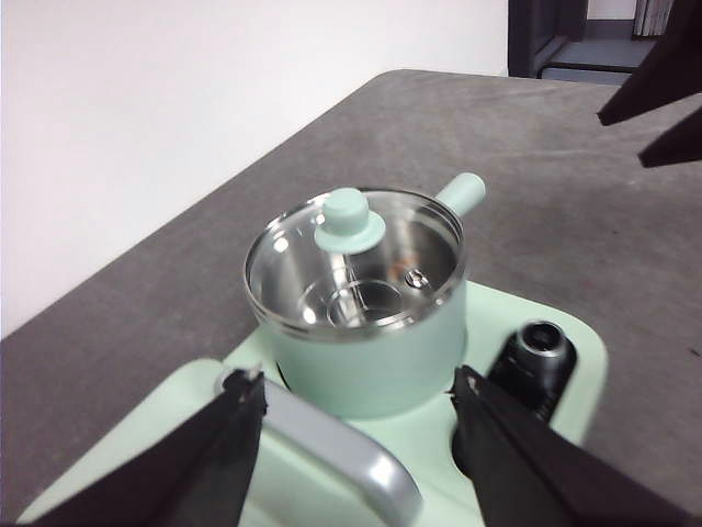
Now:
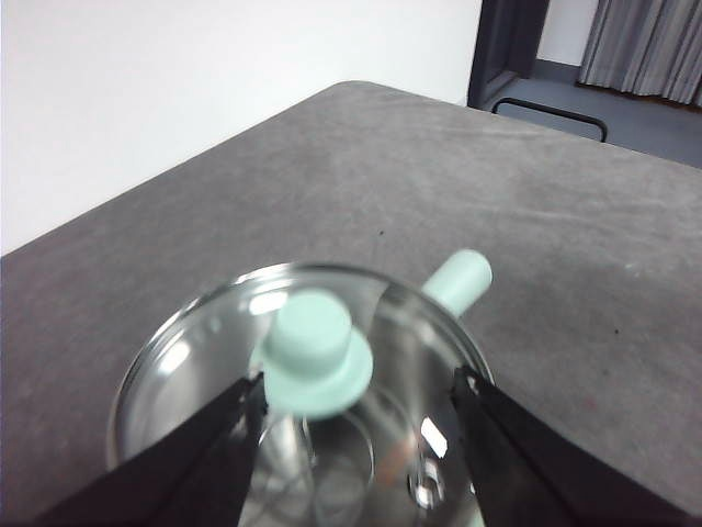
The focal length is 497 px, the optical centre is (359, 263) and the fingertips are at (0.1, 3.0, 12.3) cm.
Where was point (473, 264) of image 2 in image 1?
[471, 181]
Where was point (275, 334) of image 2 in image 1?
[325, 211]
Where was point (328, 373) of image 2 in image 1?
[357, 231]
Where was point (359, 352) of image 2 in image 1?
[375, 221]
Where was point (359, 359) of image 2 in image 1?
[375, 224]
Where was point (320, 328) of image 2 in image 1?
[349, 204]
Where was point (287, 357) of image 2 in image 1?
[333, 222]
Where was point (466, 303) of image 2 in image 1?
[466, 208]
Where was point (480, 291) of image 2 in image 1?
[478, 200]
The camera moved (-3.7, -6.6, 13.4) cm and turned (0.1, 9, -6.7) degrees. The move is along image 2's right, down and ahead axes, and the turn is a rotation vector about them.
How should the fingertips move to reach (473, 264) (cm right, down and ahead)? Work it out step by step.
Match in image 1: (471, 181)
Lens distortion: small
Without the rotation = (471, 181) rotated by (-0.1, -9, 6.7) degrees = (400, 193)
Disparity in x = 400 - 473 = -73 px
Pixels from centre = 400 - 359 = 41 px
Depth = (focal length * move right - pixels from centre * move ahead) / disparity = (497 * (-3.7) - 41 * 13.4) / (-73) = (-1838.9 - 549.4) / (-73) = -2388.3 / (-73) = 32.7 cm
Right of the camera = (x - centre x) * depth / focal length = (473 - 359) * 32.7 / 497 = 7.5 cm
Down from the camera = (y - centre y) * depth / focal length = (264 - 263) * 32.7 / 497 = 0.1 cm
Offset = (right, down, depth) - fingertips = (7.5, 0.1, 32.7) - (0.1, 3.0, 12.3) = (7.4, -2.9, 20.4) cm
Between the fingers? no
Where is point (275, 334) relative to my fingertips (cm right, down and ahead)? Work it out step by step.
Match in image 1: (325, 211)
Lens distortion: small
Without the rotation = (325, 211) rotated by (-0.1, -9, 6.7) degrees = (252, 202)
Disparity in y = 202 - 334 = -132 px
Pixels from centre = 202 - 263 = -61 px
Depth = (focal length * move down - pixels from centre * move ahead) / disparity = (497 * (-6.6) - (-61) * 13.4) / (-132) = (-3280.2 - (-817.4)) / (-132) = -2462.8 / (-132) = 18.7 cm
Right of the camera = (x - centre x) * depth / focal length = (275 - 359) * 18.7 / 497 = -3.2 cm
Down from the camera = (y - centre y) * depth / focal length = (334 - 263) * 18.7 / 497 = 2.7 cm
Offset = (right, down, depth) - fingertips = (-3.2, 2.7, 18.7) - (0.1, 3.0, 12.3) = (-3.3, -0.3, 6.4) cm
Between the fingers? no
